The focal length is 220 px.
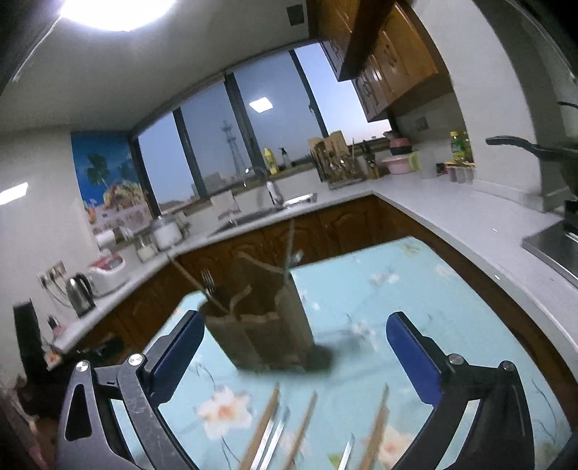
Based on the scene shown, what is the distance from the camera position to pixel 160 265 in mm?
1330

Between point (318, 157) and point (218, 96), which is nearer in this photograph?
point (318, 157)

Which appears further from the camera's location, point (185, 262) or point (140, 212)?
point (140, 212)

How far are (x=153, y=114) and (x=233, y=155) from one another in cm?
116.1

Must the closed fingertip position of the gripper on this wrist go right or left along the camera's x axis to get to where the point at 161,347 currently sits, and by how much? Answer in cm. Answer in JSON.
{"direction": "left", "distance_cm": 5.5}

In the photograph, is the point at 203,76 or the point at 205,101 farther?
the point at 205,101

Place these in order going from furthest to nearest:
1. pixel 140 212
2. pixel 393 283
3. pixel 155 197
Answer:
pixel 155 197
pixel 140 212
pixel 393 283

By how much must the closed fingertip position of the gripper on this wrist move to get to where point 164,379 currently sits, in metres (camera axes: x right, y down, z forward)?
(-0.050, 0.013, -0.066)

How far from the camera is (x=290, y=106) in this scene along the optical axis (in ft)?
5.703

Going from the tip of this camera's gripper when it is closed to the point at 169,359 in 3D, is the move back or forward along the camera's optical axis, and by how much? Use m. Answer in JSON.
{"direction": "back", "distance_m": 0.059}

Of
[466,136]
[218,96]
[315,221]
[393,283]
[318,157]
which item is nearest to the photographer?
[393,283]

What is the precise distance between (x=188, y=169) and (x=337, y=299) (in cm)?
216.9

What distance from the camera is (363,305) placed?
0.411m

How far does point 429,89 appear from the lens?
710 mm

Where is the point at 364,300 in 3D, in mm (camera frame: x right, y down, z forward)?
(142, 105, 422)

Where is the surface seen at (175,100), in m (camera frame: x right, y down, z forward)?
(-1.244, -1.550, 1.710)

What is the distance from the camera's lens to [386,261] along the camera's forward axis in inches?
20.79

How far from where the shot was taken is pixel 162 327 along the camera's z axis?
3.879 feet

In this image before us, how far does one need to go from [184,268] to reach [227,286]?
1410 millimetres

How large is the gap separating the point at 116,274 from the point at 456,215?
1.647 metres

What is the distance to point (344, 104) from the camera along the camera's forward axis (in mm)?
1648

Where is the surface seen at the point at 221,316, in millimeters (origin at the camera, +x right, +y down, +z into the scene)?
(-121, 114, 347)

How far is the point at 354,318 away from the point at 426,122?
146.2 centimetres

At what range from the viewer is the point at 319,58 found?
4.915 ft

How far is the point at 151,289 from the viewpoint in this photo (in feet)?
3.942

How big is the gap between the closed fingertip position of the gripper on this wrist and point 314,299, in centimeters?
37.4

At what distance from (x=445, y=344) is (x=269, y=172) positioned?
1.837m
